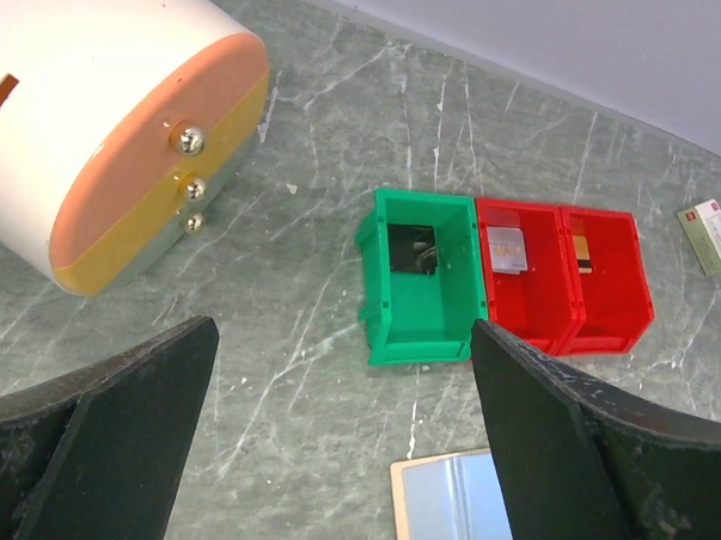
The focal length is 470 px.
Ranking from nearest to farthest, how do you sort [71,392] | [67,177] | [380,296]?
[71,392] < [67,177] < [380,296]

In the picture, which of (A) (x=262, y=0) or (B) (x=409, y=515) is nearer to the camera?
(B) (x=409, y=515)

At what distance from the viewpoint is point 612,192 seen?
28.17 inches

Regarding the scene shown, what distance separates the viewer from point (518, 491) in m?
0.11

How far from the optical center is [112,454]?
8.5 centimetres

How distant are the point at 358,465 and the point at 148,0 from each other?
1.454ft

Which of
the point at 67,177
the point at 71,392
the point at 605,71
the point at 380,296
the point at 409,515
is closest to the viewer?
the point at 71,392

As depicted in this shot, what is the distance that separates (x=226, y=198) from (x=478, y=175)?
0.34 m

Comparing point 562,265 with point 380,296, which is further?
point 562,265

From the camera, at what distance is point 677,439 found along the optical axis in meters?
0.06

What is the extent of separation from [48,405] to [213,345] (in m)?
0.07

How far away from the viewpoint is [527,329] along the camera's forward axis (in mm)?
592

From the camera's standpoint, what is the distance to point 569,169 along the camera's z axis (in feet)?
2.29

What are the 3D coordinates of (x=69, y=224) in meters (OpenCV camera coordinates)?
(-0.164, -0.026, 0.263)

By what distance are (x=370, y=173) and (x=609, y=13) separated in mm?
382

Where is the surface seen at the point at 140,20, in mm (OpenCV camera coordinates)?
(-124, -141, 261)

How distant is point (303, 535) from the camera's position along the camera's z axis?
1.506ft

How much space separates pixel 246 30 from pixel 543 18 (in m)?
0.49

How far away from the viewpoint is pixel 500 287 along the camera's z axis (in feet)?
1.97

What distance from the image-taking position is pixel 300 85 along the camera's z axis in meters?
0.58

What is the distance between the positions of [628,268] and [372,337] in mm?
356

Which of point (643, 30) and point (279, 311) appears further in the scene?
point (643, 30)

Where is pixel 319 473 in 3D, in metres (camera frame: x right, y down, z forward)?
(-0.042, 0.209, 0.479)
